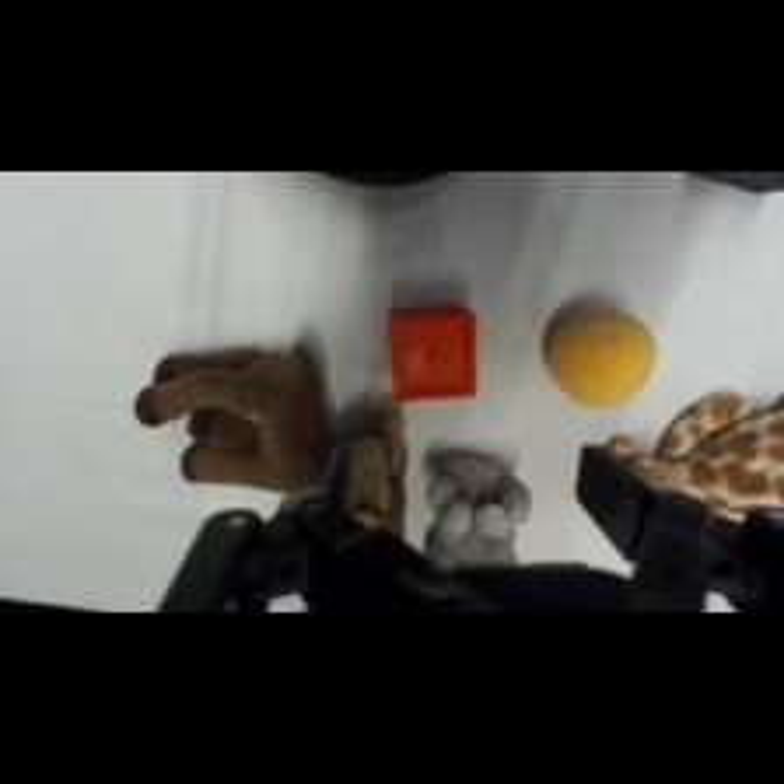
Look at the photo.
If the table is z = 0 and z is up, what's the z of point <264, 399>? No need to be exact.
5 cm
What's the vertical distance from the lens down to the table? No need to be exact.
33 cm
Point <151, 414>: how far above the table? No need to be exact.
4 cm
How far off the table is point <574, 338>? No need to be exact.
4 cm
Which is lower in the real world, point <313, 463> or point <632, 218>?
Point <632, 218>
